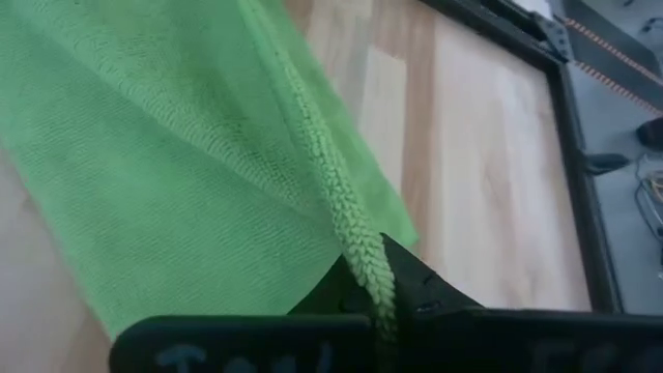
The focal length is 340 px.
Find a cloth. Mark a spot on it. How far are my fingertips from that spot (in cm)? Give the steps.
Where the fingertips would meet: pixel (365, 245), depth ≈ 10.9 cm
Cloth: pixel (208, 185), depth ≈ 19.3 cm
Forward = object depth − fingertip depth = 19.3 − 10.9 = 8.4 cm
Right of the fingertips ≈ -8.2 cm
Down from the fingertips ≈ -2.0 cm
Total distance = √(forward² + right² + down²) = √(8.4² + (-8.2)² + (-2.0)²) = 11.9 cm
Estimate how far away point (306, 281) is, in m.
0.189
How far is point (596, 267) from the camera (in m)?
0.334
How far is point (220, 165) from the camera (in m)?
0.197
